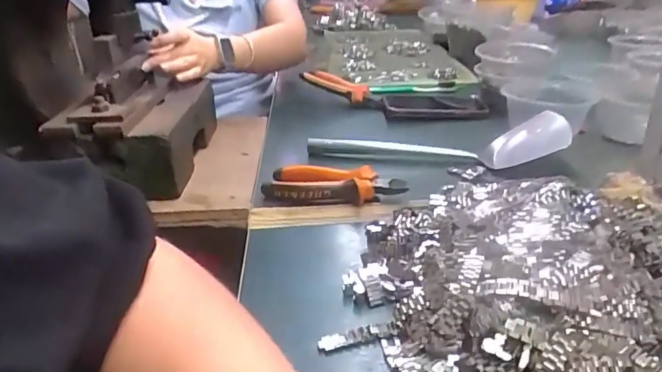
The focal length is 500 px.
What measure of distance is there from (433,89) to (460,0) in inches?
31.75

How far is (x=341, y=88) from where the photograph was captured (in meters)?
0.88

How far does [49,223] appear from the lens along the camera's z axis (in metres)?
0.23

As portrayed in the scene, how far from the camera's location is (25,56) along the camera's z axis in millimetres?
578

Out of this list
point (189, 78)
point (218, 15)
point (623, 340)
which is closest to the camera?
point (623, 340)

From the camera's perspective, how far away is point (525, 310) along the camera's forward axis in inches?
12.22

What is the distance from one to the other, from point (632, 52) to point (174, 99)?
81.0cm

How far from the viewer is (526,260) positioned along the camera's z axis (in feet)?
1.14

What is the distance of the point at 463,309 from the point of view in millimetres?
320

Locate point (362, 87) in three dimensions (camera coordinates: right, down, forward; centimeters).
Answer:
(5.4, -17.1, 87.3)

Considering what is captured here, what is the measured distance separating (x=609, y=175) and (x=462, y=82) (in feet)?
1.45

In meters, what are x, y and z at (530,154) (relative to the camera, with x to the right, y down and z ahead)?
(0.217, -0.035, 0.546)

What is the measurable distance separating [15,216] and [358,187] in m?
0.35

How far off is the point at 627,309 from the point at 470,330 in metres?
0.11

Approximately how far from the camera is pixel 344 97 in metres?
0.88

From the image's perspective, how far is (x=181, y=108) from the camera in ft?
2.14

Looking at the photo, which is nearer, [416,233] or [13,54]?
[416,233]

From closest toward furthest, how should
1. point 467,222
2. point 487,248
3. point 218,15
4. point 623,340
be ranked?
point 623,340, point 487,248, point 467,222, point 218,15

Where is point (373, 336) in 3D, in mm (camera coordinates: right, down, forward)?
(30, 106, 354)

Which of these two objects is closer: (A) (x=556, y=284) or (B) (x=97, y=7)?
(A) (x=556, y=284)

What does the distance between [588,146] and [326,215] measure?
367mm

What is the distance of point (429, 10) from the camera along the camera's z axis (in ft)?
5.20

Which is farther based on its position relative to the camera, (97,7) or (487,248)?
(97,7)
